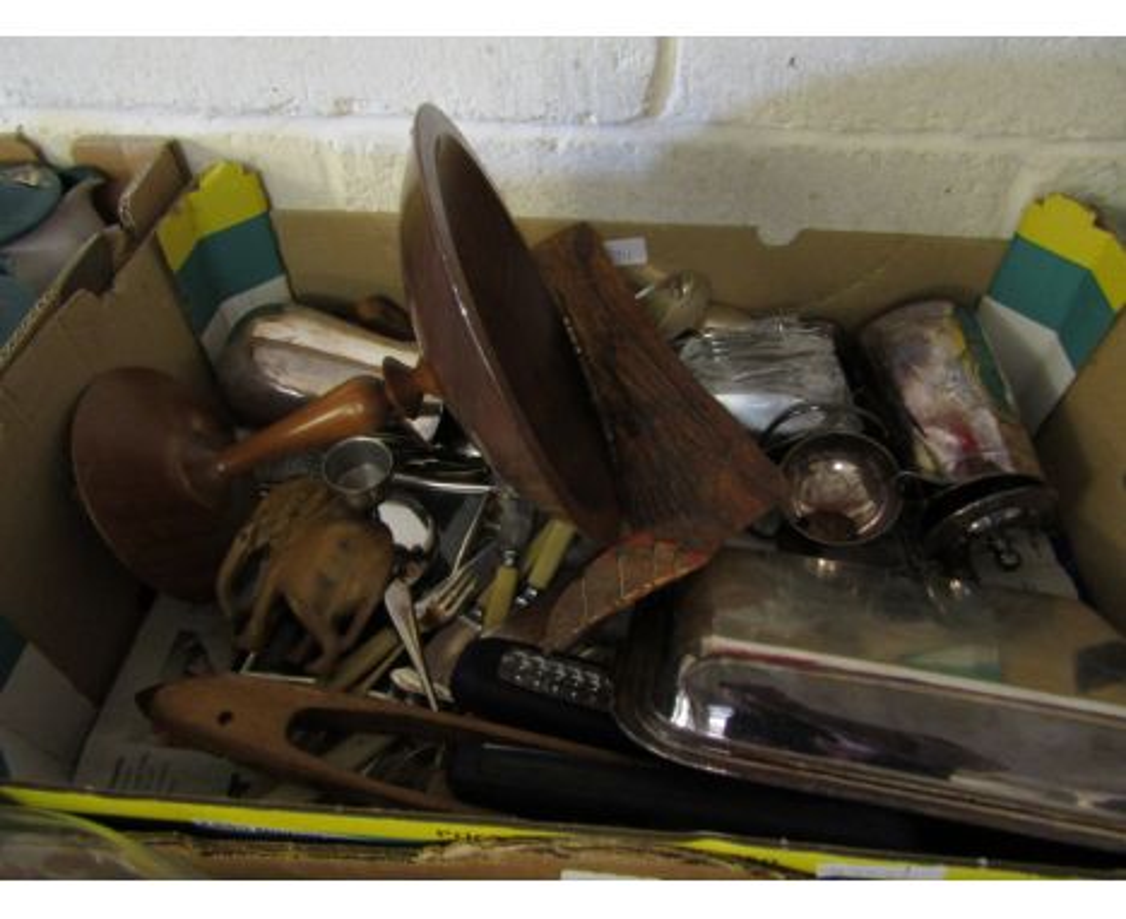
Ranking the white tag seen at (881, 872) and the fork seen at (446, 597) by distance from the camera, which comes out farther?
The fork.
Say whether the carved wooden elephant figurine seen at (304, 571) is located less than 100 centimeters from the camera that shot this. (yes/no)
Yes.
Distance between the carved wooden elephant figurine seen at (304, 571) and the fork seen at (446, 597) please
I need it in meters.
0.082 meters or so.
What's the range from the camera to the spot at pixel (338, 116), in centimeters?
It's about 68.0 centimeters away.
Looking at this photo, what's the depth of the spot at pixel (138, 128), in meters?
It's about 0.695 meters away.
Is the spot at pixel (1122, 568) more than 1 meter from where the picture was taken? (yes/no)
No.
